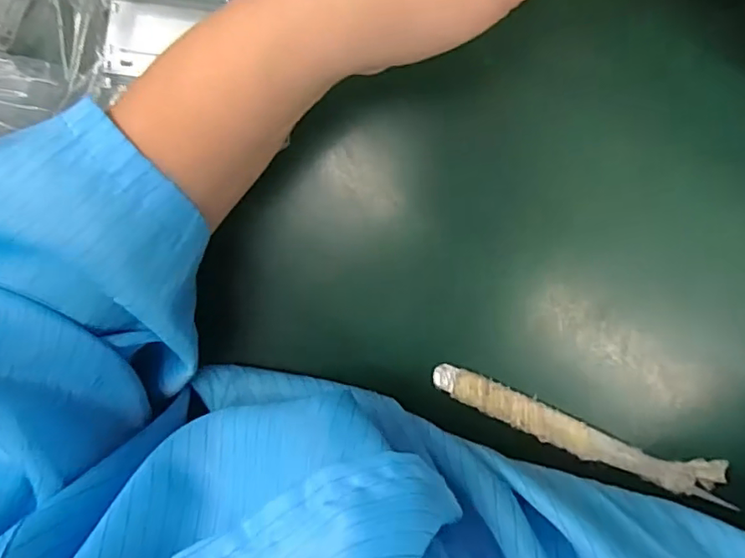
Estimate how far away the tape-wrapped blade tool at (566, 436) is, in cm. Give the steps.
Edges: (433, 381), (724, 484)
True span across the line of sight ≈ 13.0 cm
Apparent span = √((724 - 433)² + (484 - 381)²) = 309 px
Focal length ≈ 560 px
Depth = focal length · true span / apparent span = 560 · 13.0 / 309 = 23.6 cm
